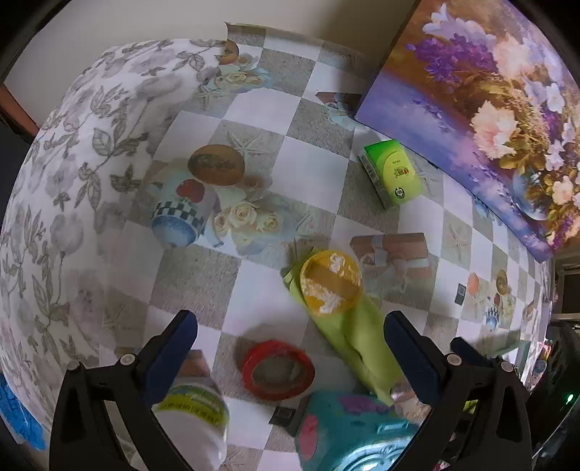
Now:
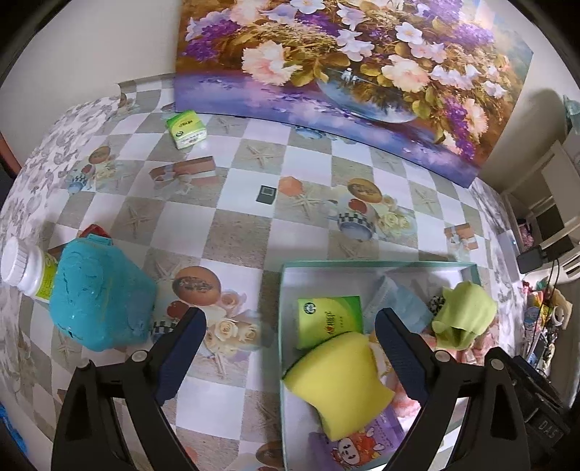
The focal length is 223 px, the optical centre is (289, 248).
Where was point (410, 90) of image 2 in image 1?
[556, 202]
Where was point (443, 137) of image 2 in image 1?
[550, 234]
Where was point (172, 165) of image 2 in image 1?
[381, 238]
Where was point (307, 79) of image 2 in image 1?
[510, 165]
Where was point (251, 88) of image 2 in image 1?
[465, 145]
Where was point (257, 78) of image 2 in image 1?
[477, 140]
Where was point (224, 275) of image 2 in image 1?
hidden
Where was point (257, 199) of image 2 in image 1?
[455, 300]
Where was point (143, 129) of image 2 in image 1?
[302, 133]
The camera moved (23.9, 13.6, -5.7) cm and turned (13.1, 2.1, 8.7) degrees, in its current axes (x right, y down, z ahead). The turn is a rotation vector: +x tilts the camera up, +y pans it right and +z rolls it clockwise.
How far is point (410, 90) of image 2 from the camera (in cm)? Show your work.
Same point in image 1: (556, 202)
Lens distortion: too large to triangulate
Estimated depth ≈ 23.7 cm
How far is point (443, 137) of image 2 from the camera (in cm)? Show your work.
Same point in image 1: (550, 234)
Lens distortion: too large to triangulate
Estimated depth ≈ 28.1 cm
